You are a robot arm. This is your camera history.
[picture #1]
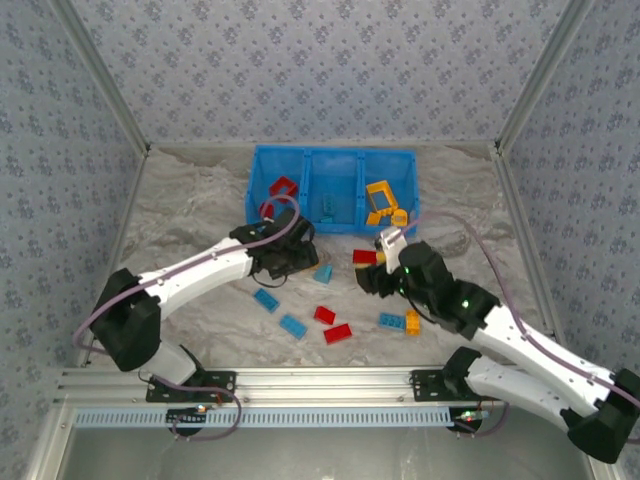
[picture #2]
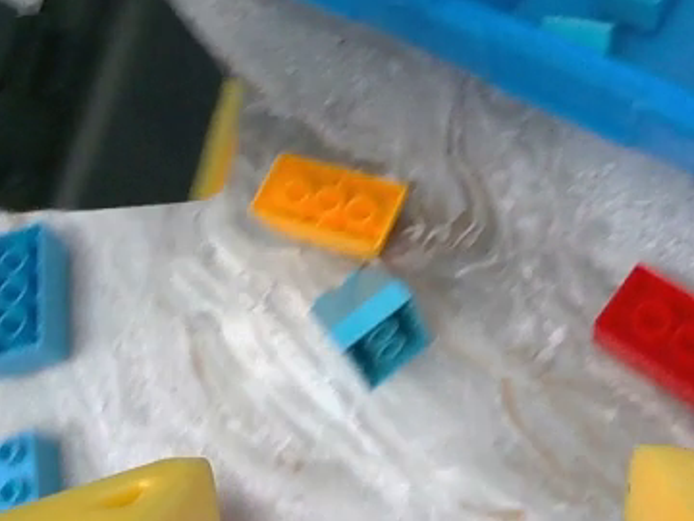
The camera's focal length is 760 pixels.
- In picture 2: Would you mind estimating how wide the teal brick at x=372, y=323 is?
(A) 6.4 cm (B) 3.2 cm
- B
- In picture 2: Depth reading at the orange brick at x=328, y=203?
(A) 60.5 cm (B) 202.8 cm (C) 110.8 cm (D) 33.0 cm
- D
